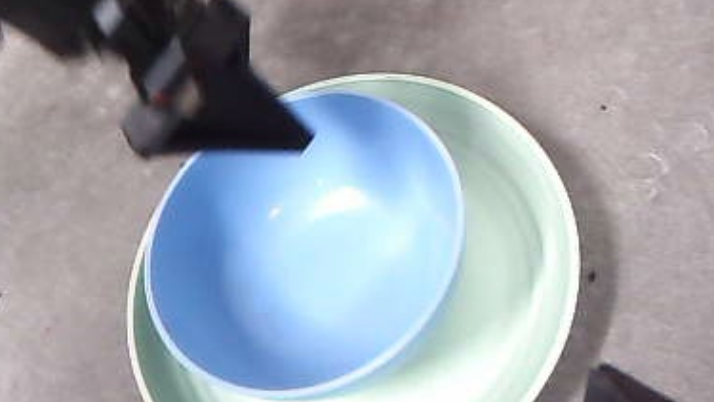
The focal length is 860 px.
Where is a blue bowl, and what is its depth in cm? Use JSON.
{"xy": [301, 265], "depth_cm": 39.8}
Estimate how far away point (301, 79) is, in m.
0.461
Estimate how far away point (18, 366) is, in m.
0.436
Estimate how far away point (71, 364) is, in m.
0.425
